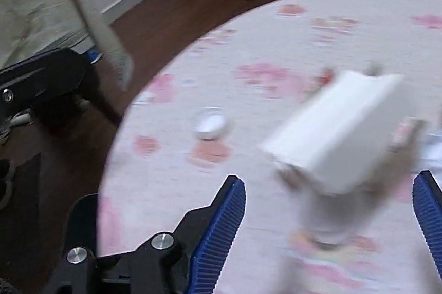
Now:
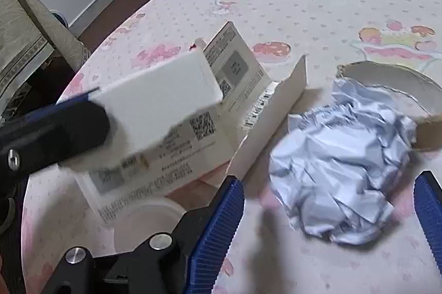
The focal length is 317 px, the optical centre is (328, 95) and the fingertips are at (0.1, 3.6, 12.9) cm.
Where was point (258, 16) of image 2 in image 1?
[359, 54]
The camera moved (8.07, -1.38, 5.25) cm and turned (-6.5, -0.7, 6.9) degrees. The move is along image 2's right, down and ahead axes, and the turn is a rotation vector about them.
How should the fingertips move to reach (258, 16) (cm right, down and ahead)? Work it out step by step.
Same point in image 1: (359, 54)
Lens distortion: small
With the camera's turn undone = (359, 54) rotated by (6.5, 0.7, -6.9) degrees = (356, 13)
Parallax in x = 356 - 258 = 98 px
Pixels from centre = 356 - 328 = 28 px
Depth = (focal length * move right - pixels from centre * move ahead) / parallax = (317 * 8.07 - 28 * 5.25) / 98 = (2558.19 - 147) / 98 = 2411.19 / 98 = 24.6 cm
Right of the camera: about -5.6 cm
Down from the camera: about -6.4 cm
Offset = (right, down, depth) - fingertips = (-5.6, -6.4, 24.6) - (0.1, 3.6, 12.9) = (-5.7, -10.0, 11.7) cm
Between the fingers? no
